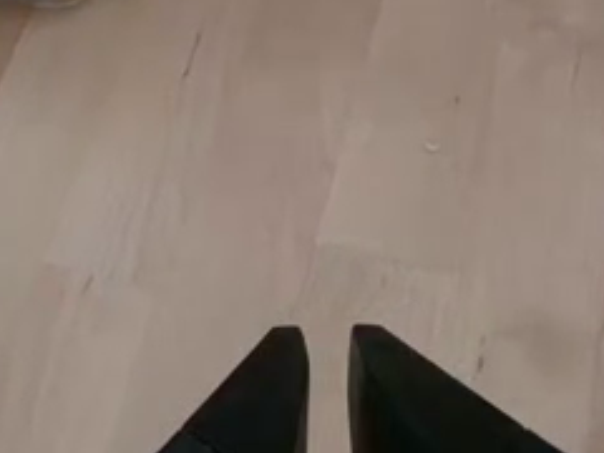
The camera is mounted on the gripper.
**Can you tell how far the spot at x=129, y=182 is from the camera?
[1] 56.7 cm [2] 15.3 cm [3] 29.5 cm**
[3]

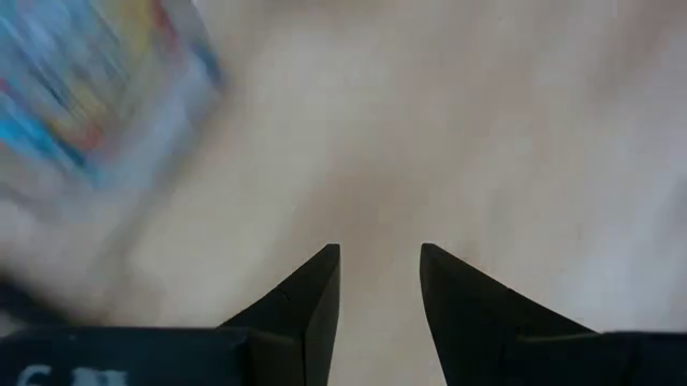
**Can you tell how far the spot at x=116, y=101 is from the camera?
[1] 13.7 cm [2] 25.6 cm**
[2]

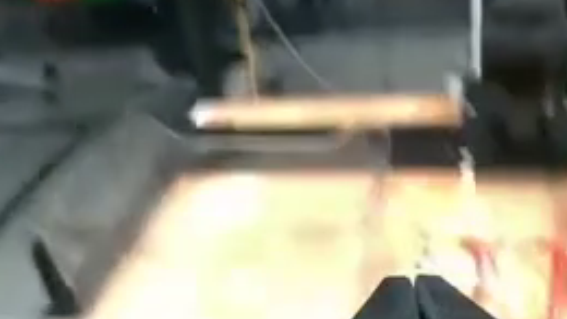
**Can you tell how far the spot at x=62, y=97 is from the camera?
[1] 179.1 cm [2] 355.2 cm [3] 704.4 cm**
[2]

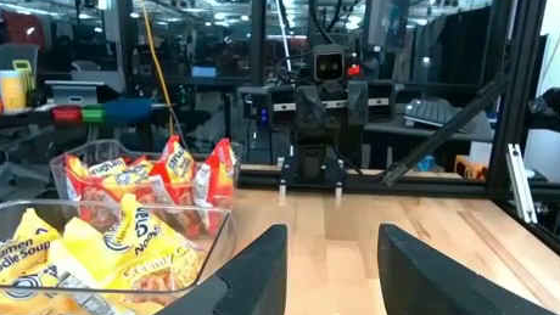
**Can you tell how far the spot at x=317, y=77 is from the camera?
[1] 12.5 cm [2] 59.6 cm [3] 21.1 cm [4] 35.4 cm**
[2]

